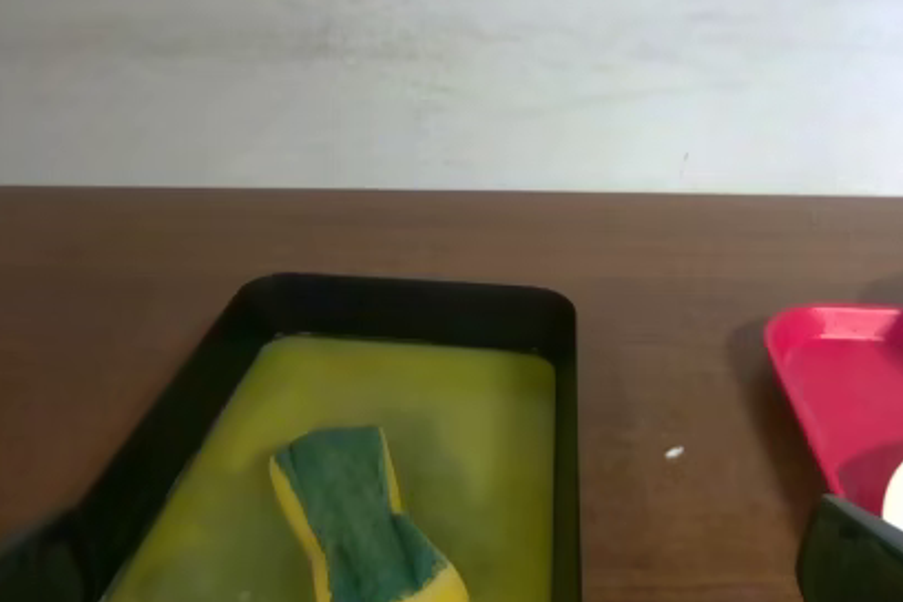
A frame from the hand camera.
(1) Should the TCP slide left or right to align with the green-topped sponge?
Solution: left
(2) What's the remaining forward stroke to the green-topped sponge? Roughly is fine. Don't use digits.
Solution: eleven centimetres
